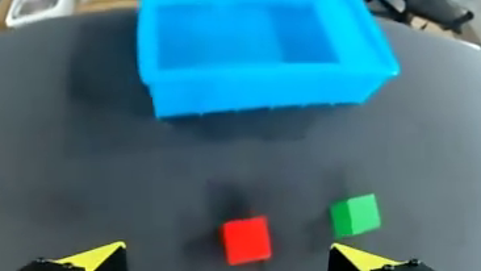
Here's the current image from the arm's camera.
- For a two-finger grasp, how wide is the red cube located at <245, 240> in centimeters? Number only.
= 3.4
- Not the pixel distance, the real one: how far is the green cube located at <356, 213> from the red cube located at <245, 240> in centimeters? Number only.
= 9.7
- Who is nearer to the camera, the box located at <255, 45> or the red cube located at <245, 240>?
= red cube
